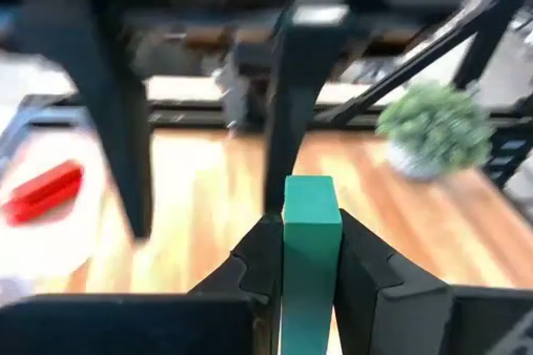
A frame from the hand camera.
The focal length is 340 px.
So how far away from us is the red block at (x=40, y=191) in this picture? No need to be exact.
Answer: 39 cm
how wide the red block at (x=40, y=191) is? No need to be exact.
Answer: 4 cm
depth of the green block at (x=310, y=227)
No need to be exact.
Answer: 8 cm
